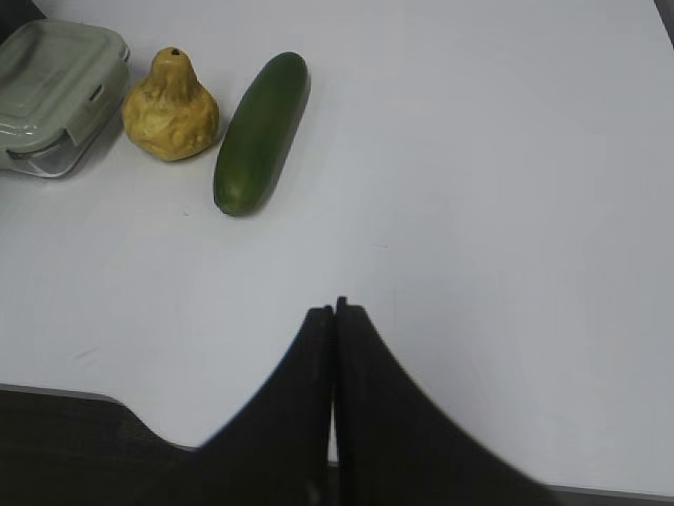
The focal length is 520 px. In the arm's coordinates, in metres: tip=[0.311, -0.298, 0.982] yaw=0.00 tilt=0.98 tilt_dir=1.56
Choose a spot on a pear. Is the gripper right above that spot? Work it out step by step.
Pear: at (171, 105)
Spot straight below the gripper: (321, 474)
Offset right in the picture ≈ -0.116 m
Offset up in the picture ≈ 0.254 m
Picture right, in the arm's axes = (cos(yaw), sin(yaw)) = (cos(0.00), sin(0.00)) = (1.000, 0.000)
Picture up, in the arm's axes = (-sin(yaw), cos(yaw)) = (0.000, 1.000)
Move = offset right * picture right + offset up * picture up = -0.116 * (1.000, 0.000) + 0.254 * (0.000, 1.000) = (-0.116, 0.254) m
Goal = tip + move = (0.311, -0.298) + (-0.116, 0.254) = (0.195, -0.044) m
Distance to move = sqrt((-0.116)^2 + 0.254^2) = 0.279 m
Lined up (within 0.02 m)? 0.279 >= 0.02, so no
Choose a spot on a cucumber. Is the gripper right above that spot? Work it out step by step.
Cucumber: at (262, 131)
Spot straight below the gripper: (321, 474)
Offset right in the picture ≈ -0.047 m
Offset up in the picture ≈ 0.246 m
Picture right, in the arm's axes = (cos(yaw), sin(yaw)) = (cos(0.00), sin(0.00)) = (1.000, 0.000)
Picture up, in the arm's axes = (-sin(yaw), cos(yaw)) = (0.000, 1.000)
Move = offset right * picture right + offset up * picture up = -0.047 * (1.000, 0.000) + 0.246 * (0.000, 1.000) = (-0.047, 0.246) m
Goal = tip + move = (0.311, -0.298) + (-0.047, 0.246) = (0.264, -0.052) m
Distance to move = sqrt((-0.047)^2 + 0.246^2) = 0.250 m
Lined up (within 0.02 m)? 0.250 >= 0.02, so no
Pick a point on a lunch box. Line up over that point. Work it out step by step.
Lunch box: at (55, 89)
Spot straight below the gripper: (321, 474)
Offset right in the picture ≈ -0.206 m
Offset up in the picture ≈ 0.269 m
Picture right, in the arm's axes = (cos(yaw), sin(yaw)) = (cos(0.00), sin(0.00)) = (1.000, 0.000)
Picture up, in the arm's axes = (-sin(yaw), cos(yaw)) = (0.000, 1.000)
Move = offset right * picture right + offset up * picture up = -0.206 * (1.000, 0.000) + 0.269 * (0.000, 1.000) = (-0.206, 0.269) m
Goal = tip + move = (0.311, -0.298) + (-0.206, 0.269) = (0.105, -0.029) m
Distance to move = sqrt((-0.206)^2 + 0.269^2) = 0.339 m
Lined up already (within 0.02 m)? 0.339 >= 0.02, so no
